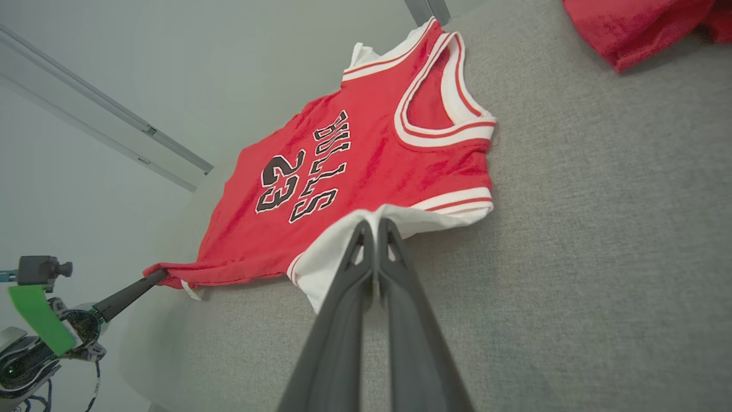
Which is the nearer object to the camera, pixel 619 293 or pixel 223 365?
pixel 619 293

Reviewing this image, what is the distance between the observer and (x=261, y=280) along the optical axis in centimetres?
29.6

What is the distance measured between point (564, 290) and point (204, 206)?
59.7cm

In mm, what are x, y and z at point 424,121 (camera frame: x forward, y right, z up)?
(251, 52, 73)

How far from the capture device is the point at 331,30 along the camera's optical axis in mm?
626

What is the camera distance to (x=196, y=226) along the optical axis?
0.532 meters

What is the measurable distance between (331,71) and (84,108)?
2.547 ft

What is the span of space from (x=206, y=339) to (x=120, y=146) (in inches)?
34.83

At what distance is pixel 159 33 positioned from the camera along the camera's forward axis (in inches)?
25.89

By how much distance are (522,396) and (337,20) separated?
2.286 ft

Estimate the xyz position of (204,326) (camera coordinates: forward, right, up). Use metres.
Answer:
(0.333, -0.194, -0.148)

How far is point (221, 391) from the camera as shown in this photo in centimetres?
26.7

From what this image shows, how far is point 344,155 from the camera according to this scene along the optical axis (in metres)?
0.301

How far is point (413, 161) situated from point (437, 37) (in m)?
0.153

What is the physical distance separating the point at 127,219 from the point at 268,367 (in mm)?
895

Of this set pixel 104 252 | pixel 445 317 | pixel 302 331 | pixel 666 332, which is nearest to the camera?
pixel 666 332

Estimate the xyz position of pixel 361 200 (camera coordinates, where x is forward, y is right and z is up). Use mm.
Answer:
(251, -4, 3)

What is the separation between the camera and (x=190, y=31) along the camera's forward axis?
2.135 feet

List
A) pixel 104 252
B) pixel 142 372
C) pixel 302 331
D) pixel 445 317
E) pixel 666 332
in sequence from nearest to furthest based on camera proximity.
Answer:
pixel 666 332
pixel 445 317
pixel 302 331
pixel 142 372
pixel 104 252

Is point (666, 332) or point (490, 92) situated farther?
point (490, 92)

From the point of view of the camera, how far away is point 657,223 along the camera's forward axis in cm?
13.0

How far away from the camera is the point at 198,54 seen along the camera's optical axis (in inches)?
27.47

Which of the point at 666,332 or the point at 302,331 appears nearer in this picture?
the point at 666,332
